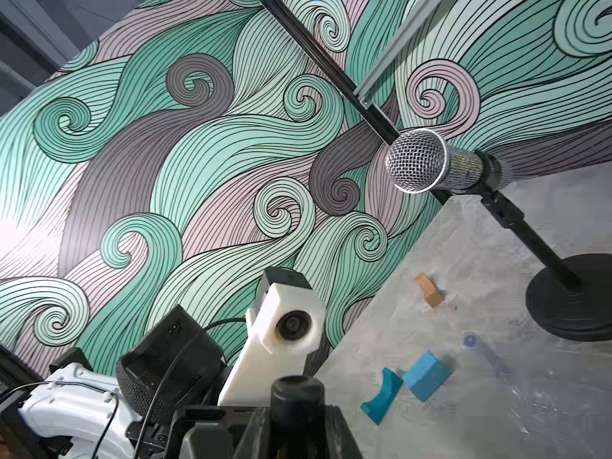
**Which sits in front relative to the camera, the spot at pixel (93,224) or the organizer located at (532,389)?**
the organizer located at (532,389)

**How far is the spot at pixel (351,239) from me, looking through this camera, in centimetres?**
roughly 71.8 centimetres

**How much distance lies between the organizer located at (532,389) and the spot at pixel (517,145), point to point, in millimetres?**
roughly 431 millimetres

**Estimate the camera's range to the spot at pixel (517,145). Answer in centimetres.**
roughly 52.3 centimetres

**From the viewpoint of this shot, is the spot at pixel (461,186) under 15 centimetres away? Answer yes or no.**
no

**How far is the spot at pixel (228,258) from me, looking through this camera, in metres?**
roughly 0.637 metres

